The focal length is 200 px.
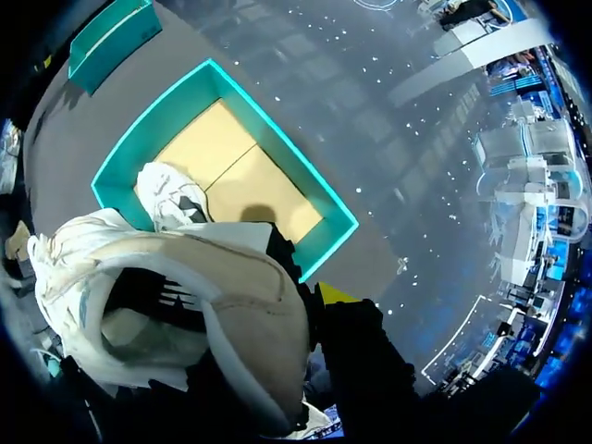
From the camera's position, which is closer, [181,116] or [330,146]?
[181,116]

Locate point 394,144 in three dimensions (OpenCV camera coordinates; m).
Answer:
(0.254, -0.186, 0.465)

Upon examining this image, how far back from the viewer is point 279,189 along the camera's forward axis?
39.8 centimetres

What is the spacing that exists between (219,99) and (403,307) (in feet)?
2.551

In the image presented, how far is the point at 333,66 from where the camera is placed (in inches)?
16.21

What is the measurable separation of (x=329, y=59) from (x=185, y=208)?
1.655 ft

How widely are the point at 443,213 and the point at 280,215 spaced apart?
53.3 centimetres

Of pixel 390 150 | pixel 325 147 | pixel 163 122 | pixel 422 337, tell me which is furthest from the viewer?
pixel 422 337

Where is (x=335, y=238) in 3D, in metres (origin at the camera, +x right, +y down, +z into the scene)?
(0.055, 0.039, 0.306)

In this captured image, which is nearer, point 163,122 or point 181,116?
point 163,122

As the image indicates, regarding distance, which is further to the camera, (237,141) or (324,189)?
(237,141)

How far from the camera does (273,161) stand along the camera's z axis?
1.283 ft

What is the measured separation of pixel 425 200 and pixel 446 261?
27.2 centimetres

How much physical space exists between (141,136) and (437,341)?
1279 millimetres

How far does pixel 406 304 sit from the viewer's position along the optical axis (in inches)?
20.63

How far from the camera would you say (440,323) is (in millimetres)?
603

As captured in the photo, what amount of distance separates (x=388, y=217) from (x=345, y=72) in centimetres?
40.9

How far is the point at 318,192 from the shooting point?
1.050ft

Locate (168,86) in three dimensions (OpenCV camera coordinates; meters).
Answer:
(-0.322, -0.311, 0.323)

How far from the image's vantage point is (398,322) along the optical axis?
524 millimetres

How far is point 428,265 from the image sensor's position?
20.94 inches

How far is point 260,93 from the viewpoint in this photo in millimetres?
380

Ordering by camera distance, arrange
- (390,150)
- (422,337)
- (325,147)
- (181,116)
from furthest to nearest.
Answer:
(422,337) → (390,150) → (325,147) → (181,116)
